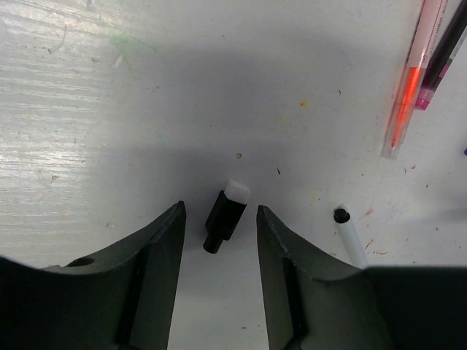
Input: Left or right of the gripper: the orange pen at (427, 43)?
Output: right
Input: Along the direction of approach, how far does the orange pen lie ahead of the tips in metres? Digits only.
Output: 0.073
